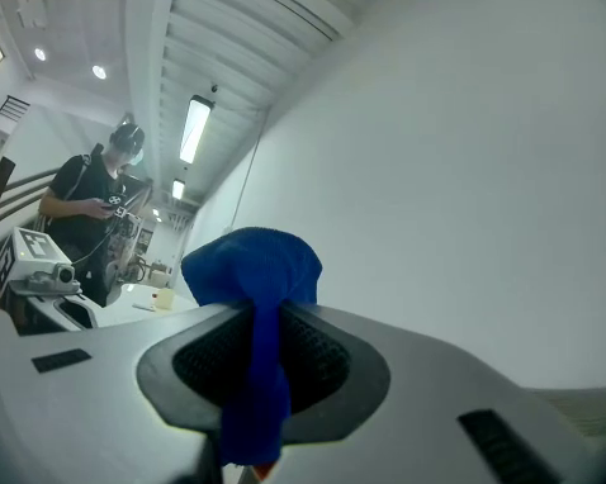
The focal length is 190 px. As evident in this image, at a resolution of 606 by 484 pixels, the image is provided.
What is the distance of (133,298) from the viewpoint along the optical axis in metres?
0.91

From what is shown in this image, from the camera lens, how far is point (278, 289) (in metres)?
0.11

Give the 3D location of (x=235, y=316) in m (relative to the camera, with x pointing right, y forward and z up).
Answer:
(-0.031, 0.087, -0.037)

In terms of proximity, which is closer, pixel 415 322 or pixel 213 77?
pixel 415 322

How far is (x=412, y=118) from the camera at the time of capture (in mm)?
369

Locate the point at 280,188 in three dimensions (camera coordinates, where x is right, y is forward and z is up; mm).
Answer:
(-98, 840, 245)

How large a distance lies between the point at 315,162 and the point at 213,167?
2.86 m

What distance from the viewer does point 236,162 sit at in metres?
1.99

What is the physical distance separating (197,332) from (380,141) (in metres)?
0.53

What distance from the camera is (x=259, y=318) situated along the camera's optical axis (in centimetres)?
10.6

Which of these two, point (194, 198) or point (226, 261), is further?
point (194, 198)

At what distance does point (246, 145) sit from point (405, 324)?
2.10 metres

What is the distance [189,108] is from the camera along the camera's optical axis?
3.855 feet

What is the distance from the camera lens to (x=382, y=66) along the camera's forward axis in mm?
474

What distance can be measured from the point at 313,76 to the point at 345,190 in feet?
3.23

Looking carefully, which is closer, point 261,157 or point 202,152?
point 261,157

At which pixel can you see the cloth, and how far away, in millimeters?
(255, 265), 109 millimeters

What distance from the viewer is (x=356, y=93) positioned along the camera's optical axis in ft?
1.83
